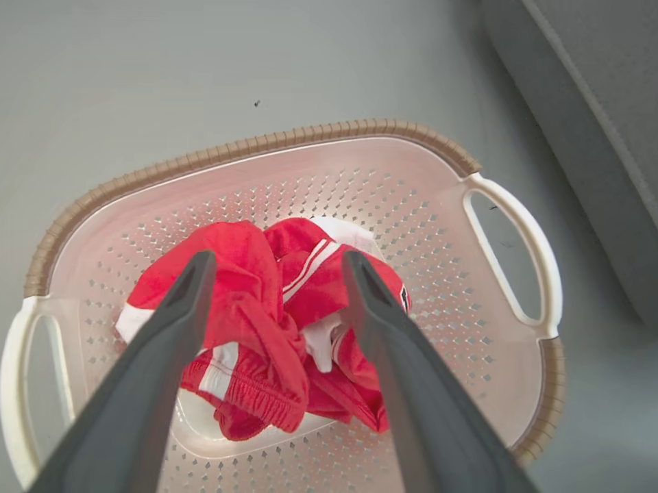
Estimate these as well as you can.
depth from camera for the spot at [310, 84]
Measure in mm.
about 416 mm
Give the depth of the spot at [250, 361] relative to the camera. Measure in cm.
about 19.3 cm
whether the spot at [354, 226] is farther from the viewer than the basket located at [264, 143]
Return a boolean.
true
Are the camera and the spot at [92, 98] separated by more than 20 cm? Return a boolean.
true
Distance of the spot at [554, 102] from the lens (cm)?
about 39.3 cm
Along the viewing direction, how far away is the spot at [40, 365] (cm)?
about 27.7 cm
